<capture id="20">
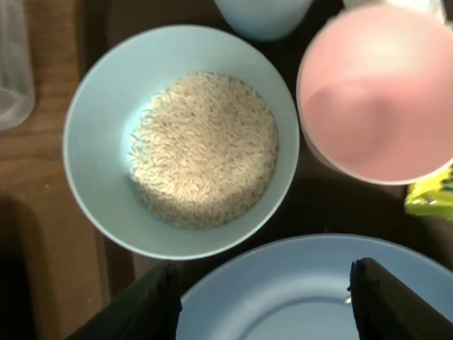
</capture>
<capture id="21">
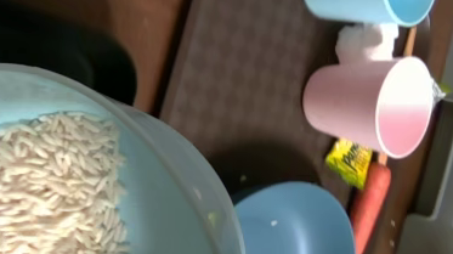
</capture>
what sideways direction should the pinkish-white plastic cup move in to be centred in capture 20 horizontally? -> Left.
